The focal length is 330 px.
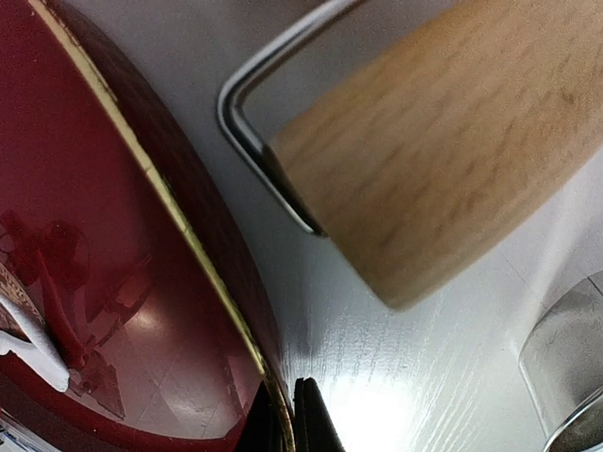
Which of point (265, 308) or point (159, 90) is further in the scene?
point (265, 308)

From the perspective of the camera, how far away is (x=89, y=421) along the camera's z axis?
140 mm

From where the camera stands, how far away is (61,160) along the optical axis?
2.74 inches

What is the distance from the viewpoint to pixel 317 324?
0.291 ft

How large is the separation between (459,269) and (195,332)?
7.5 cm

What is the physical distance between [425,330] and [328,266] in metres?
0.04

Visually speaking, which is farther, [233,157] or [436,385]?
[436,385]

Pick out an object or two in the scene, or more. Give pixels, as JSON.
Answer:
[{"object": "small metal ring", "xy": [565, 378]}, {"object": "wooden rolling pin", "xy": [443, 141]}]

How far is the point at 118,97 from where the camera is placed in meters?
0.05

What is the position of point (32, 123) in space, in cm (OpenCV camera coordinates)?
(-7.1, -2.8, 6.5)

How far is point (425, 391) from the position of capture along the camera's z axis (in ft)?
0.32

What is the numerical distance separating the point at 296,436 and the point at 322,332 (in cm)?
3.3

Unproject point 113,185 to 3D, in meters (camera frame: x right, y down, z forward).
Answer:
(-0.044, -0.010, 0.071)

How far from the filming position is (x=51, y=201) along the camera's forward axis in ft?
0.25

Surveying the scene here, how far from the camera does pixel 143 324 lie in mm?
92

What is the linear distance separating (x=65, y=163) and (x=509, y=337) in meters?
0.14

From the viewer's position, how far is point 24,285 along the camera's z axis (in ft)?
0.30
